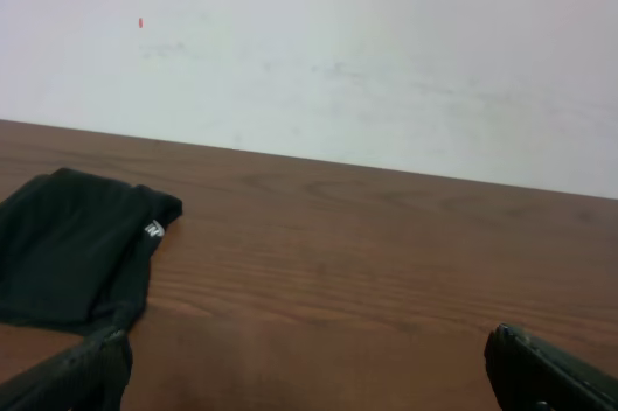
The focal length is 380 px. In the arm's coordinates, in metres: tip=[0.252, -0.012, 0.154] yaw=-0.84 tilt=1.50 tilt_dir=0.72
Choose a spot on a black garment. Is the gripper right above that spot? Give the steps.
Black garment: at (43, 269)
Spot straight below the gripper: below the picture
Gap right in the picture ≈ -0.187 m
Gap up in the picture ≈ 0.168 m
Picture right, in the arm's axes = (cos(yaw), sin(yaw)) = (cos(-0.84), sin(-0.84)) = (0.667, -0.745)
Picture up, in the arm's axes = (-sin(yaw), cos(yaw)) = (0.745, 0.667)
Move = gap right * picture right + gap up * picture up = -0.187 * (0.667, -0.745) + 0.168 * (0.745, 0.667) = (0.000, 0.251) m
New position = tip + move = (0.252, -0.012) + (0.000, 0.251) = (0.252, 0.239) m
Distance to move = sqrt(0.000^2 + 0.251^2) = 0.251 m
Lined up (within 0.02 m)? 0.251 >= 0.02, so no
